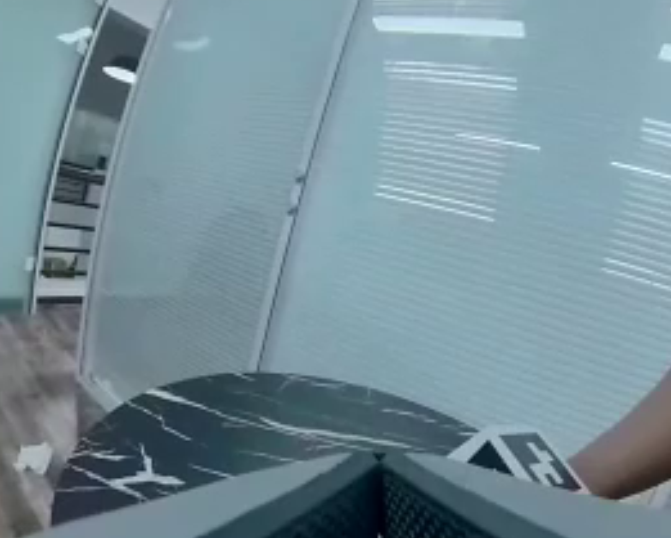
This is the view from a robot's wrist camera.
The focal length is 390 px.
Looking through the camera, the point at <158, 433> is about 0.521 m away.
The distance of the point at <201, 328> from the point at <350, 204> is about 0.675 m.
Looking at the point at <201, 328> and the point at <350, 204>, what sits nearer the lens is the point at <350, 204>.
The camera depth at the point at <386, 145> is 0.974 m.
